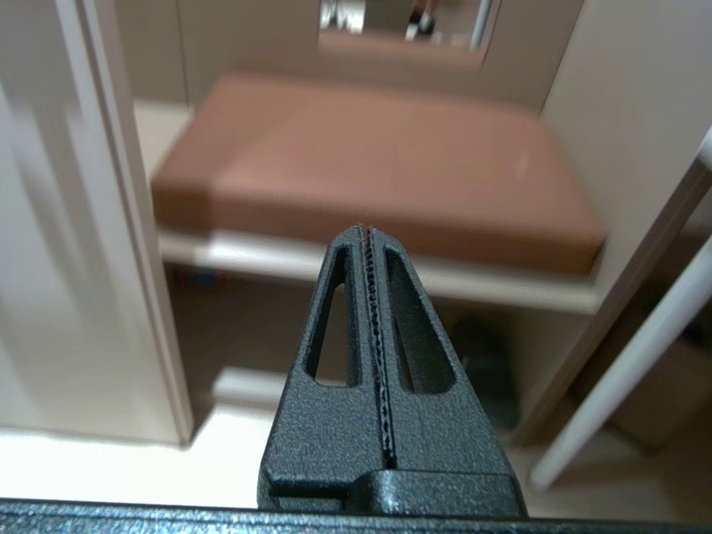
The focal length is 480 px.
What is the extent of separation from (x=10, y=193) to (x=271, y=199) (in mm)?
336

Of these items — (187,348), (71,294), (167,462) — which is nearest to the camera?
(71,294)

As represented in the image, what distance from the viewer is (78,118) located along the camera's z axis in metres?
0.486

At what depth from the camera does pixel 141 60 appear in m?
1.026

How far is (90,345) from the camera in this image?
724mm

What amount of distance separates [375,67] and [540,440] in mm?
856

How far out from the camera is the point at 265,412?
1.006 metres

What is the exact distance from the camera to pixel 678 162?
0.617m

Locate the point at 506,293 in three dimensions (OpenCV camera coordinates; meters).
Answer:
(0.229, 0.040, 0.753)

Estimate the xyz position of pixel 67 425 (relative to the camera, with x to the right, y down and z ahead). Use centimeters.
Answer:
(-55.0, 30.3, 87.7)

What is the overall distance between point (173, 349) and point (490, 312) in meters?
0.757

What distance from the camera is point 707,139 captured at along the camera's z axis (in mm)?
577

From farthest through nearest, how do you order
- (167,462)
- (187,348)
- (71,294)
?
(187,348), (167,462), (71,294)

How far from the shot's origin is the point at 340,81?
3.427 feet

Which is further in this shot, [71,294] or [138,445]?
[138,445]

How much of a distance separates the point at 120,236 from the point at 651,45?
76.8 cm

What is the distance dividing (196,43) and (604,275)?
0.897 m

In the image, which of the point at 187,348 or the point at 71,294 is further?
the point at 187,348

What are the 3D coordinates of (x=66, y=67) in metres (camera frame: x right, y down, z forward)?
(-0.284, -0.196, 0.451)

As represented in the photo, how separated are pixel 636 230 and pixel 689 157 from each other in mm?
115

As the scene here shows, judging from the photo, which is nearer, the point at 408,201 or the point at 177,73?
the point at 408,201

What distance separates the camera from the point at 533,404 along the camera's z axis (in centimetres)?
92.7

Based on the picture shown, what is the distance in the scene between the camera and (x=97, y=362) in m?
0.752
